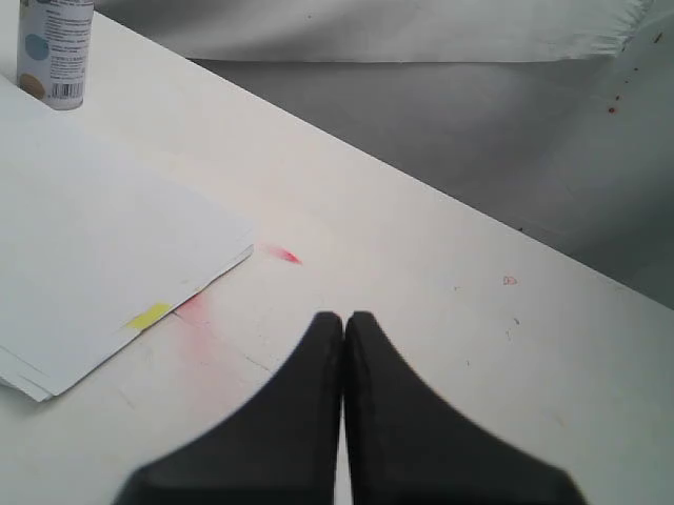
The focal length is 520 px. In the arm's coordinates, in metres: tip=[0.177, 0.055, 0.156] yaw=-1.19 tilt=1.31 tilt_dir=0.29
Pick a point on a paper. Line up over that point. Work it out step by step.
Paper: pixel (90, 242)
Spot straight below the gripper: below the picture
Offset right in the picture ≈ -0.120 m
Offset up in the picture ≈ 0.222 m
Picture right, in the arm's axes = (cos(yaw), sin(yaw)) = (cos(-1.19), sin(-1.19)) = (0.372, -0.928)
Picture up, in the arm's axes = (-sin(yaw), cos(yaw)) = (0.928, 0.372)
Move = offset right × picture right + offset up × picture up = -0.120 × (0.372, -0.928) + 0.222 × (0.928, 0.372) = (0.161, 0.194) m
Target = tip + move = (0.177, 0.055) + (0.161, 0.194) = (0.338, 0.249) m
Distance to move = √(0.161² + 0.194²) = 0.252 m
Lined up already (within 0.02 m)? 0.252 ≥ 0.02, so no
